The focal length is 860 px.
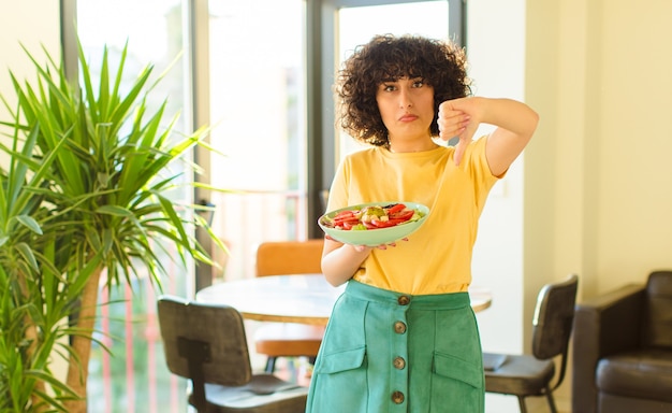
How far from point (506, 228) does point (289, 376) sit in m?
1.65

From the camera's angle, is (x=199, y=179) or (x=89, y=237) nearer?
(x=89, y=237)

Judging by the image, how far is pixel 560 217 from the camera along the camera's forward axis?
432cm

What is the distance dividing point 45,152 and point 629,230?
3090 millimetres

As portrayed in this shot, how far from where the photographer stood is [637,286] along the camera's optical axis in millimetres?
4168

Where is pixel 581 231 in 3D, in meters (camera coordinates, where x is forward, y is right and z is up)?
(4.28, 1.21, -0.12)

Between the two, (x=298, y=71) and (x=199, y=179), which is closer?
(x=199, y=179)

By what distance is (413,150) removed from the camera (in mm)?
1694

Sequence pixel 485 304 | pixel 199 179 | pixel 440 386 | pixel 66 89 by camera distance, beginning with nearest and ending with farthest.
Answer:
pixel 440 386, pixel 66 89, pixel 485 304, pixel 199 179

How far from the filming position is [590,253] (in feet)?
14.5

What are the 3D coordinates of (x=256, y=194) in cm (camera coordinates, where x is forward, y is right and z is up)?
(475, -44, 7)

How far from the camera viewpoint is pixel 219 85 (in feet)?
14.5

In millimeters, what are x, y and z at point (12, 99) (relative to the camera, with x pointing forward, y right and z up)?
(2521, -944, 312)

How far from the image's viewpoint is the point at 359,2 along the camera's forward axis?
14.8 ft

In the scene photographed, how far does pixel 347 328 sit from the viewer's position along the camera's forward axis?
5.50 ft

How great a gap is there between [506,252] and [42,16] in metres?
2.35

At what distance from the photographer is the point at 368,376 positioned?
1.64 m

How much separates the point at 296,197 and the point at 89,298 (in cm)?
243

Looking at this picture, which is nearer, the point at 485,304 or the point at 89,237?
the point at 89,237

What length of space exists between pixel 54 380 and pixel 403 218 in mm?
1196

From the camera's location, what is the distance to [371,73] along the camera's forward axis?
5.72ft

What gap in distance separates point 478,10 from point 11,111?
2.45m

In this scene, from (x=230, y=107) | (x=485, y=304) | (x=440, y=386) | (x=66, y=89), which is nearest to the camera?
(x=440, y=386)
